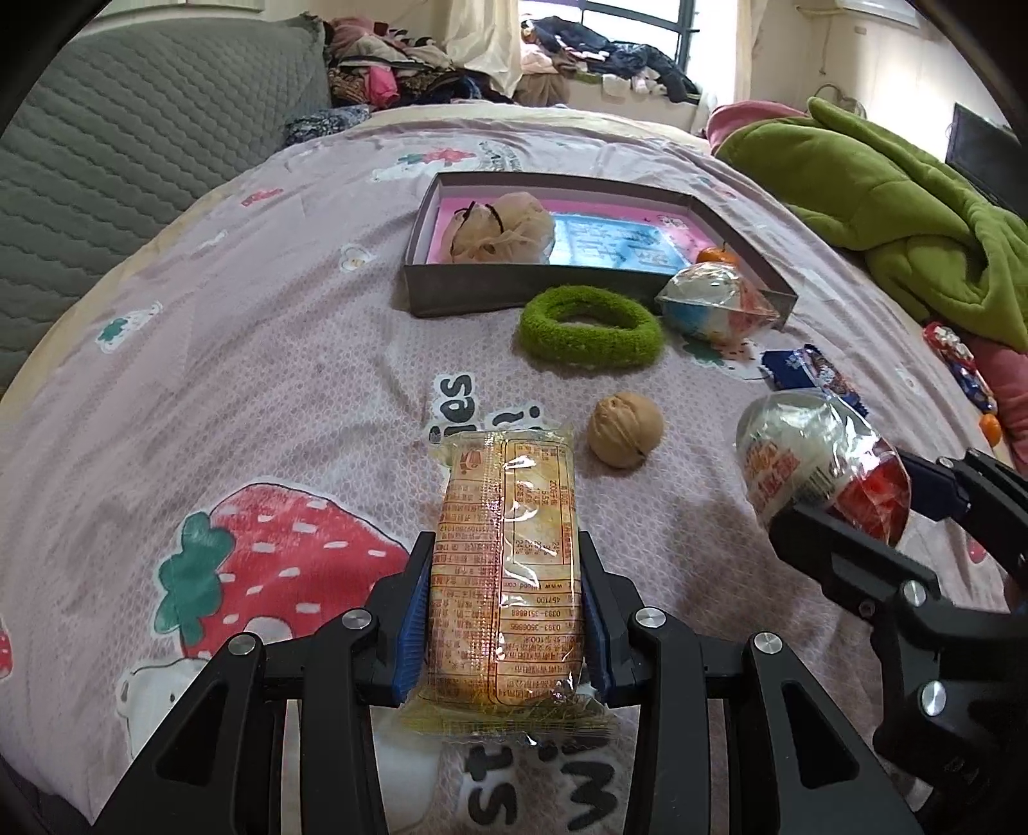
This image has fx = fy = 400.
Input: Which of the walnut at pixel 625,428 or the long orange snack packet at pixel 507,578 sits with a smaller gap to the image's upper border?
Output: the walnut
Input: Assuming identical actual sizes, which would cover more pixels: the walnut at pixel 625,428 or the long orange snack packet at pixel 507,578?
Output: the long orange snack packet
